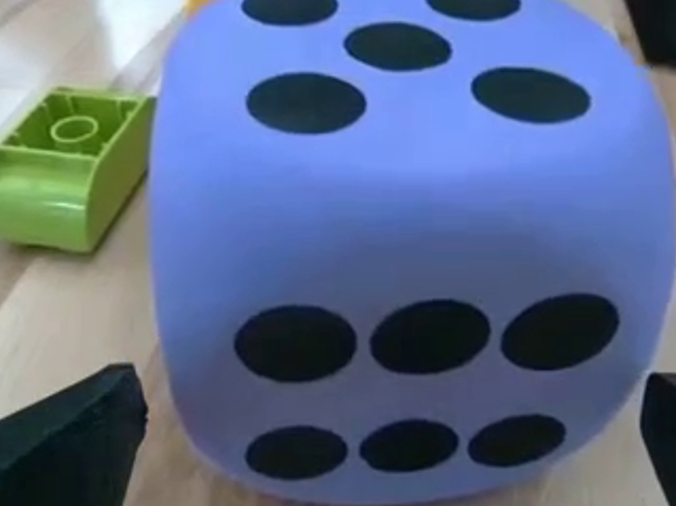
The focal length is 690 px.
lens-to-point x=236, y=30 distance:
109 mm
range to point x=660, y=449:
102 mm
proximity winner point x=43, y=331 vs point x=350, y=278:
Point x=350, y=278
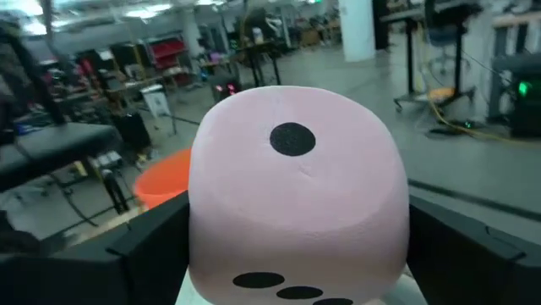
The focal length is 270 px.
lens-to-point x=253, y=31 distance:
4896 mm
range to point x=218, y=116:
91 mm
proximity winner point x=517, y=187 vs point x=62, y=91:
Point x=517, y=187
